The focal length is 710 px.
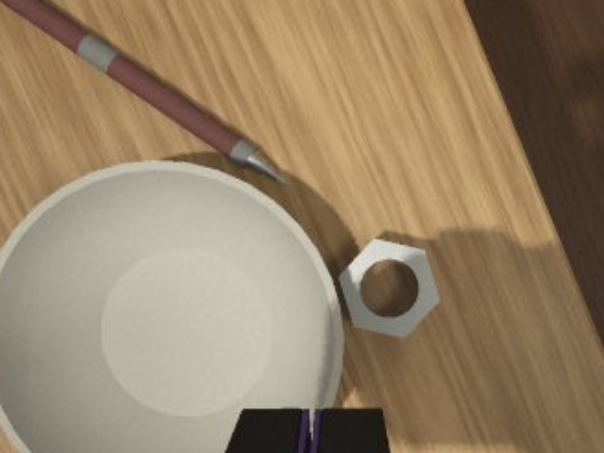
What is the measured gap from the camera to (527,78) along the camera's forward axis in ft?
3.236

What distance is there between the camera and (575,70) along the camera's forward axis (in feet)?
3.217

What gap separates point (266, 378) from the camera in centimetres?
26.4

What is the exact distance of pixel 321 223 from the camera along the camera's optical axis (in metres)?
0.270

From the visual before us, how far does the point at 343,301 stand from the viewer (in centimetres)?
26.8

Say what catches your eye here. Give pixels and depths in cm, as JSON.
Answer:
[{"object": "pen", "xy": [102, 56], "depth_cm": 27.0}, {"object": "bowl", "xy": [153, 332], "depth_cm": 27.0}, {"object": "nut", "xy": [398, 321], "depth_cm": 24.9}]

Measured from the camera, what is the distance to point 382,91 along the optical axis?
0.270m

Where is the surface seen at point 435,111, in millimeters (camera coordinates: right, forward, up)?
(50, 267, 43)

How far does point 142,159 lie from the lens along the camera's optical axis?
277 mm

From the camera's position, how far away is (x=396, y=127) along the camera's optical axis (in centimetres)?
26.9

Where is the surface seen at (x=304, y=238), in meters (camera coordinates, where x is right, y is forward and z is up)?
(0.001, 0.235, -0.004)
